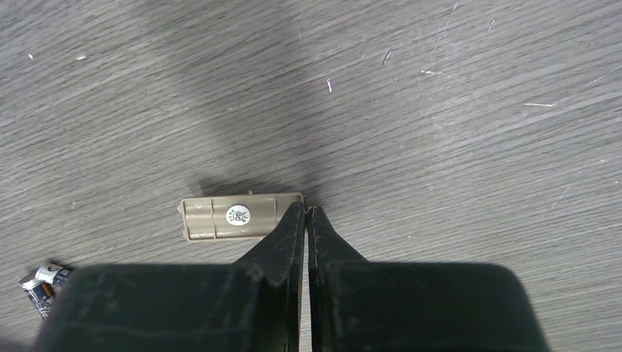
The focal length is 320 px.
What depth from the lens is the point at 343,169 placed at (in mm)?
146

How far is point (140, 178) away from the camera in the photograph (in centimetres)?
15.4

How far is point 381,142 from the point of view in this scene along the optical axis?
0.460 feet

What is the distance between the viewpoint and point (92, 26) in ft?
0.41

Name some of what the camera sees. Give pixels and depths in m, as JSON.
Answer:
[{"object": "beige battery cover", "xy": [231, 218], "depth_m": 0.143}]

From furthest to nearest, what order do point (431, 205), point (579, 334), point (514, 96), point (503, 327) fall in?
1. point (579, 334)
2. point (431, 205)
3. point (514, 96)
4. point (503, 327)

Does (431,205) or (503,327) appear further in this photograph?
(431,205)

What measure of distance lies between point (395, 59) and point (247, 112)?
0.214 feet

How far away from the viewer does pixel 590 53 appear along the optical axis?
0.396 ft

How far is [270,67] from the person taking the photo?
0.13 meters

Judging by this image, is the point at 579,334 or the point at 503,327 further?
the point at 579,334

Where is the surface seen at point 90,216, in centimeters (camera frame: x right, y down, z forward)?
(-11.7, 2.1, 16.5)

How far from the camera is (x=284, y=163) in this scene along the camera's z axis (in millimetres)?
147

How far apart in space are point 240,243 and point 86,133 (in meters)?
0.09

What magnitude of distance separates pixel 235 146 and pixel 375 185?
6.7 cm

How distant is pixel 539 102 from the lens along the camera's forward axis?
129 millimetres

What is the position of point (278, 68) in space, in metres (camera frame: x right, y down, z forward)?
(-0.014, -0.044, 0.129)

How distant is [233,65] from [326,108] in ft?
0.14
